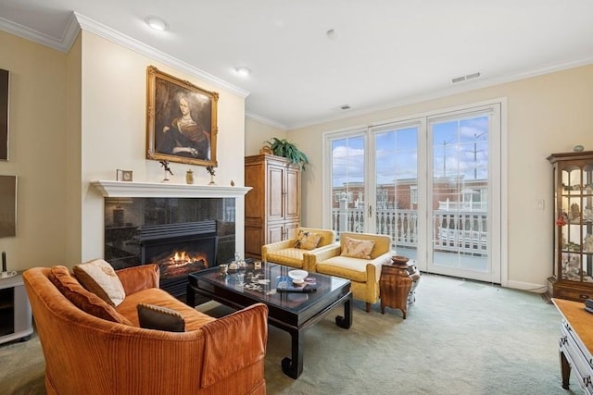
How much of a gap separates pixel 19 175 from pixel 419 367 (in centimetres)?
406

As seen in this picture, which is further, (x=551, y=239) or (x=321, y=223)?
(x=321, y=223)

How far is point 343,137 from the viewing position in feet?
17.5

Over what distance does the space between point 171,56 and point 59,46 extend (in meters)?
1.12

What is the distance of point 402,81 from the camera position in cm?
384

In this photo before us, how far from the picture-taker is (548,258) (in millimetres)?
3414

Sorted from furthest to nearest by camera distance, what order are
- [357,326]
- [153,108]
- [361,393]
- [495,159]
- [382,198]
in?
[382,198]
[495,159]
[153,108]
[357,326]
[361,393]

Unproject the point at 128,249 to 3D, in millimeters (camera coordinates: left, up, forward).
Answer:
(1815, -560, 2822)

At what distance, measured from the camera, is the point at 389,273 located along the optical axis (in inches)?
111

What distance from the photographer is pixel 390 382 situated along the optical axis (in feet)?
5.87

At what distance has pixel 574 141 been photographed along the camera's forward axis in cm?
326

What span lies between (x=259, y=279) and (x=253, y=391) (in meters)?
1.12

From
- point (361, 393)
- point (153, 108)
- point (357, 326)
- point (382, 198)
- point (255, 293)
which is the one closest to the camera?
point (361, 393)

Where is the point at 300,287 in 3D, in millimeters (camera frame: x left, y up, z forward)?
(-36, -781, 2271)

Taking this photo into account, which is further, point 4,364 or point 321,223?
point 321,223

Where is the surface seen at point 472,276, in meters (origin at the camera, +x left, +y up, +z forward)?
(-2.67, -1.20, 3.98)

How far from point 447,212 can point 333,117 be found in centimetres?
280

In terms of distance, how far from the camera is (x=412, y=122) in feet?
14.7

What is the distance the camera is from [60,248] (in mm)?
2867

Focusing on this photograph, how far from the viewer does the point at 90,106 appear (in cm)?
262

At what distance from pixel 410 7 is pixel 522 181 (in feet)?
9.27

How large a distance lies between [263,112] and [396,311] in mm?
4129

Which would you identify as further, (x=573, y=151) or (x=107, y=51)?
(x=573, y=151)
